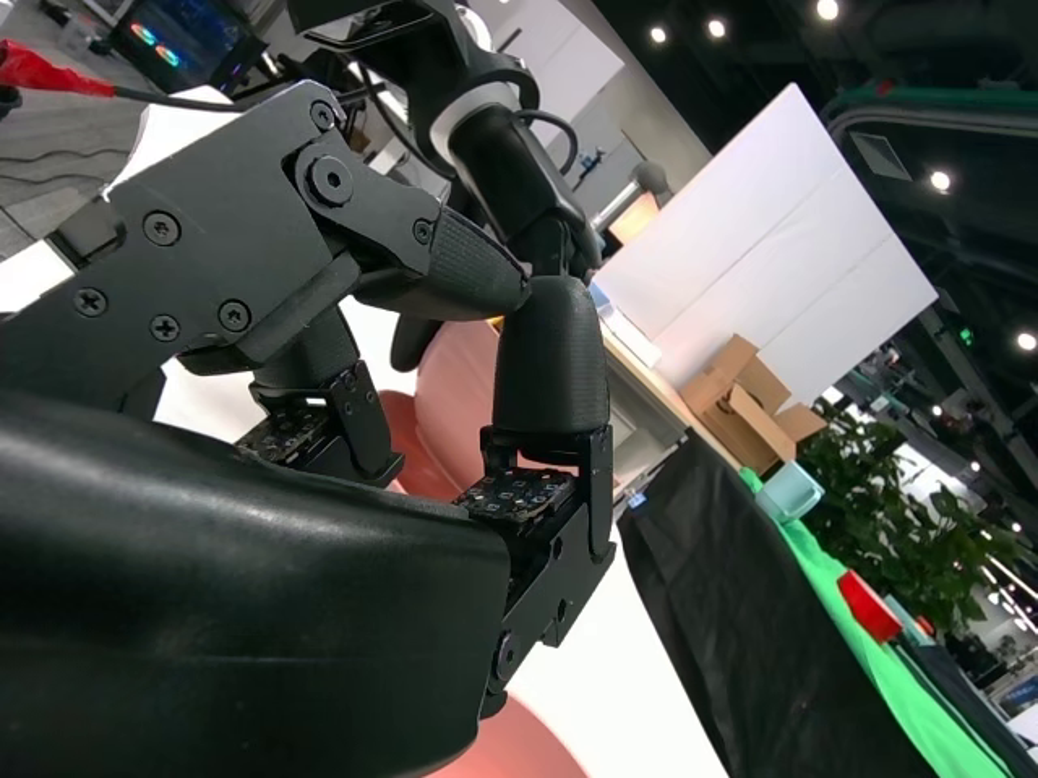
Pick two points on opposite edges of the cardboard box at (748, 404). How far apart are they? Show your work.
Real size ~ 38.8 cm
Endpoints: (709, 365), (795, 451)
Apparent size = sqrt((795 - 709)**2 + (451 - 365)**2) = 122 px
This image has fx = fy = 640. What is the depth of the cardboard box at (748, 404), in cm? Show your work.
Distance from the camera = focal length * real size / apparent size = 640 * 38.8 / 122 = 203.5 cm
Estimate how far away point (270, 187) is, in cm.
8.0
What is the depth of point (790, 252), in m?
2.105
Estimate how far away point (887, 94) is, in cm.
331.0
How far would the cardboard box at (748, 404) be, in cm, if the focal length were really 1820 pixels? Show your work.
Distance from the camera = focal length * real size / apparent size = 1820 * 38.8 / 122 = 578.8 cm
